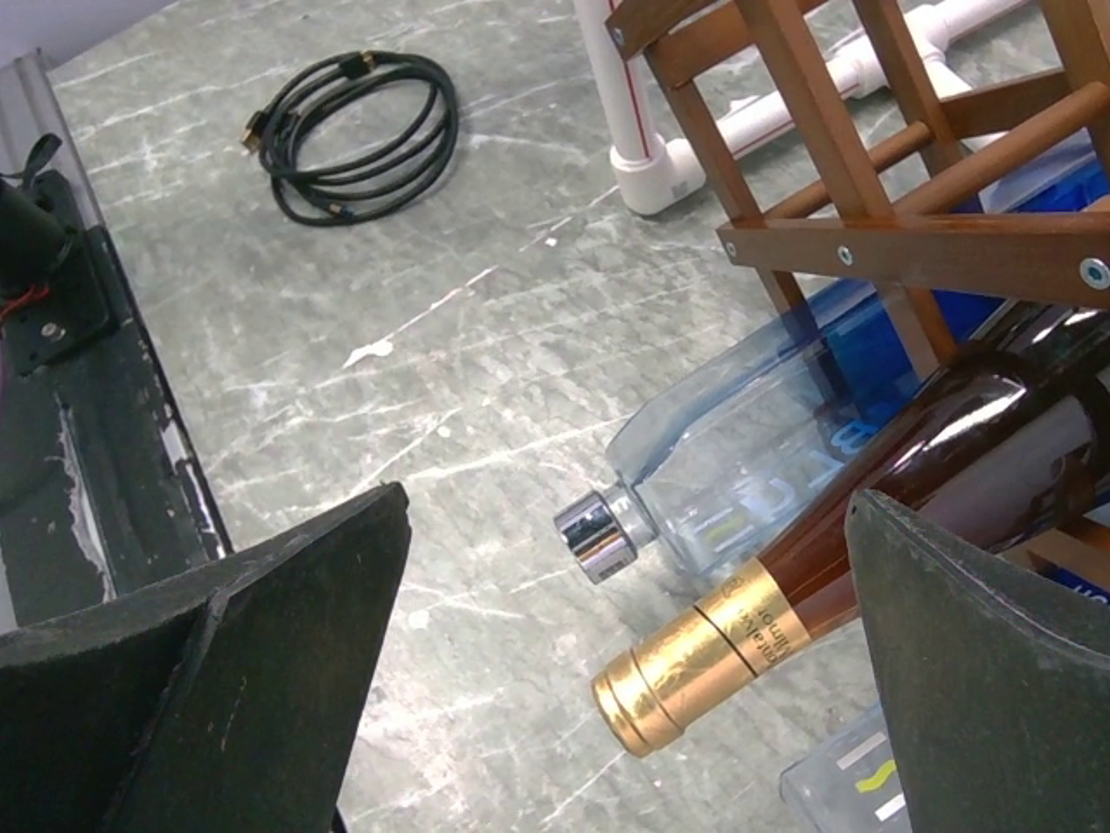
Assuming x increases rightward, does the wine bottle @ [1024, 438] have a larger x-coordinate than the image's centre pixel?
(A) yes (B) no
A
Dragging the wine bottle @ [1024, 438] to the left in the image: toward the centre or away from the centre?
(A) away from the centre (B) toward the centre
B
